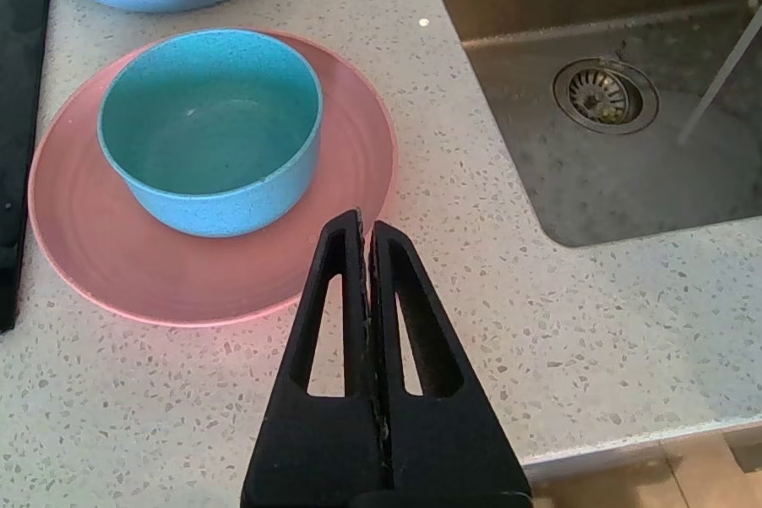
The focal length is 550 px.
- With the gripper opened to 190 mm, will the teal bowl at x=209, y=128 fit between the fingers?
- Yep.
